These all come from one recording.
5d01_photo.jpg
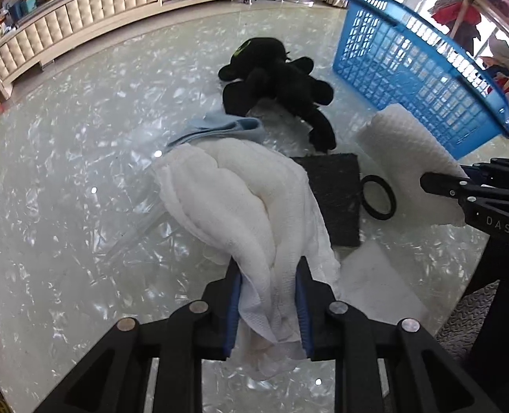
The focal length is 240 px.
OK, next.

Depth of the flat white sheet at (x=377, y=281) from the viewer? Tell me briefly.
It's 173 mm away.
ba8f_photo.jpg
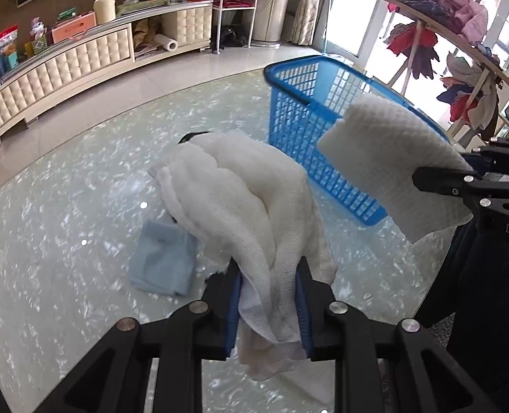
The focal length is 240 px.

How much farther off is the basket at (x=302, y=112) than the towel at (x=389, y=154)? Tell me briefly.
Depth difference is 127 mm.
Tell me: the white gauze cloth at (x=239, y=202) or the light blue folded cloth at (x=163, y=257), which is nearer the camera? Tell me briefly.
Looks like the white gauze cloth.
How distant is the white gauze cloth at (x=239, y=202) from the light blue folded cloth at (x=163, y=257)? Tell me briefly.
Looks like 184 mm.
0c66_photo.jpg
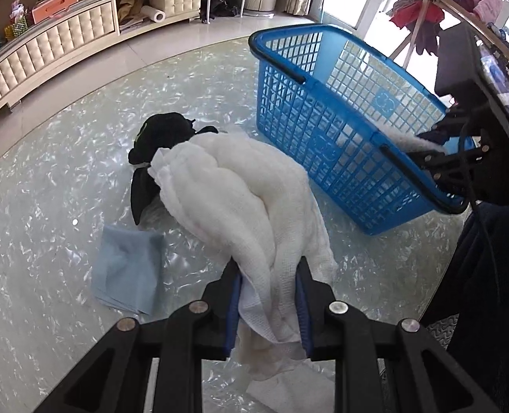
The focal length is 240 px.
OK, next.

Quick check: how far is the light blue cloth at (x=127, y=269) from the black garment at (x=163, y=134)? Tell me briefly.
Around 140 mm.
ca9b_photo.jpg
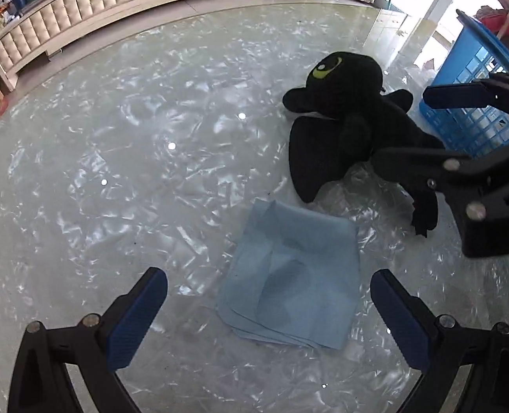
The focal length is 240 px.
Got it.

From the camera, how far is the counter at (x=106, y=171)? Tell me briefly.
Depth: 152 mm.
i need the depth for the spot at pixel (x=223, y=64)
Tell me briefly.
The spot at pixel (x=223, y=64) sits about 199 mm away.
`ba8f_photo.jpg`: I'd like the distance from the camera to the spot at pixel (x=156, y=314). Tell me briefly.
Its depth is about 227 mm.
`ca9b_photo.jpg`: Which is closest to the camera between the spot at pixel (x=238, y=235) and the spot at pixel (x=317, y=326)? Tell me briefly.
The spot at pixel (x=317, y=326) is closest.
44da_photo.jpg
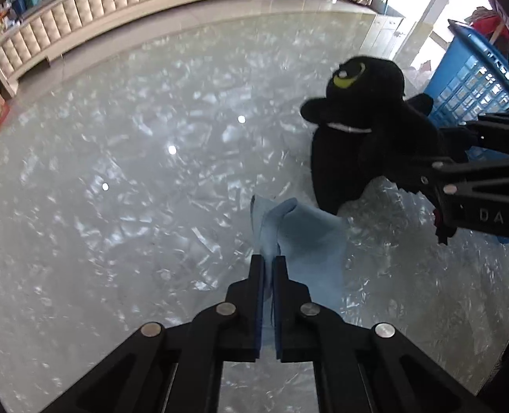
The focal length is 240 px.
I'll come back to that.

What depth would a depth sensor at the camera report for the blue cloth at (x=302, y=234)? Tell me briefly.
The camera is 145 mm from the blue cloth at (x=302, y=234).
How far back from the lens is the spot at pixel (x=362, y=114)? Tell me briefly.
Roughly 133 mm.
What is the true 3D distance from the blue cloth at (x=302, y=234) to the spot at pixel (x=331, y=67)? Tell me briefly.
214 mm
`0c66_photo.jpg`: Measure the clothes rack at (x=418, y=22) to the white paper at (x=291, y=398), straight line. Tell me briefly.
approx 1103 mm
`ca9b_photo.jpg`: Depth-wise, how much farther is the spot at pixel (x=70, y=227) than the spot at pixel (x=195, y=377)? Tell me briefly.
Depth difference is 21 mm.
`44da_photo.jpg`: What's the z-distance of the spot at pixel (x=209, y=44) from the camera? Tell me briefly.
It's about 237 mm away.
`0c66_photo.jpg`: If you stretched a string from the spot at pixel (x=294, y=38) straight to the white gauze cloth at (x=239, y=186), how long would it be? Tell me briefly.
228 mm or so.
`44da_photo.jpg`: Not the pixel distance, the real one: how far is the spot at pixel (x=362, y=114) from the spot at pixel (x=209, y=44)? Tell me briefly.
I get 211 mm.
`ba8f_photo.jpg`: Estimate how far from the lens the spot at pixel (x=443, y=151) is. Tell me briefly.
Estimated at 117 mm.
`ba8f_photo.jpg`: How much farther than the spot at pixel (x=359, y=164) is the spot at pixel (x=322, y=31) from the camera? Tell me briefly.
Approximately 1481 mm.
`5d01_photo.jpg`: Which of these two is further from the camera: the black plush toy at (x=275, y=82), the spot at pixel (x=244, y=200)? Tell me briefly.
The black plush toy at (x=275, y=82) is the farther one.
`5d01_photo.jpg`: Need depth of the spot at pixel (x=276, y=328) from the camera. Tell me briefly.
Roughly 99 mm from the viewpoint.
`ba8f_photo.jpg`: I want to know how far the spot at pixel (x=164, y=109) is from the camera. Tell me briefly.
Its depth is about 411 mm.
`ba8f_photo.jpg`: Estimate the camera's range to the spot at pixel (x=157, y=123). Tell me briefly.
Close to 387 mm.
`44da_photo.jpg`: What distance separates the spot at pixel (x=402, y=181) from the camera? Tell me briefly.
Around 129 mm.
